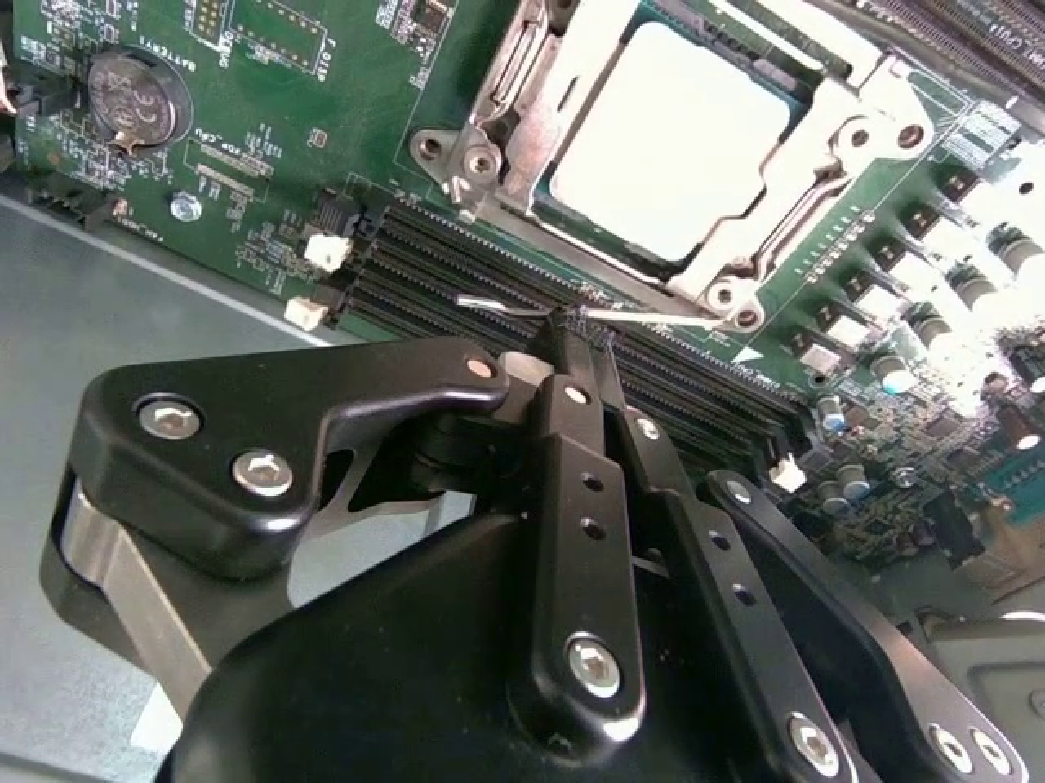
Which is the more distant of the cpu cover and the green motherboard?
The green motherboard
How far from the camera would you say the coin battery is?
About 14.9 cm
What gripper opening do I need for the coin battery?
About 2.4 cm
